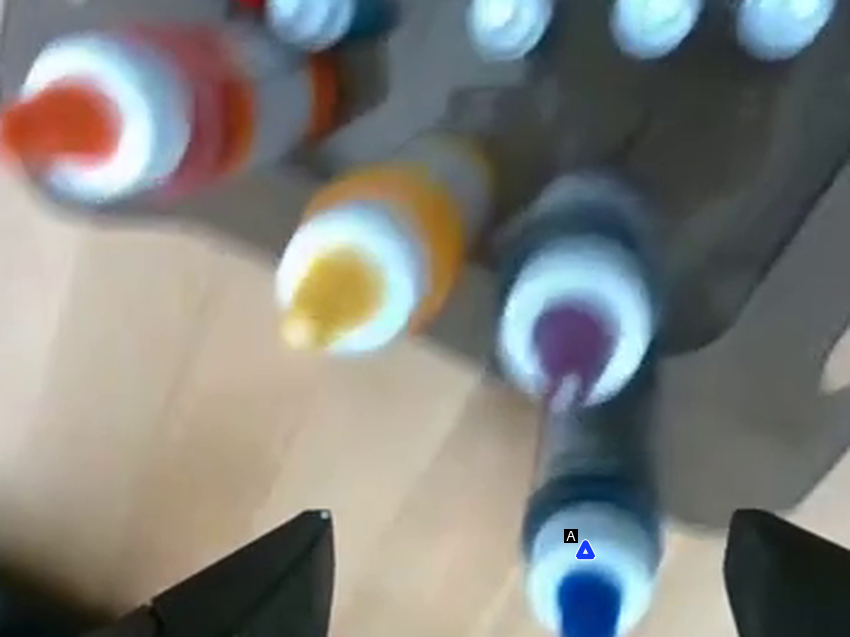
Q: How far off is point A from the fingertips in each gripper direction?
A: right by 2.3 cm, down by 3.2 cm and forward by 5.5 cm
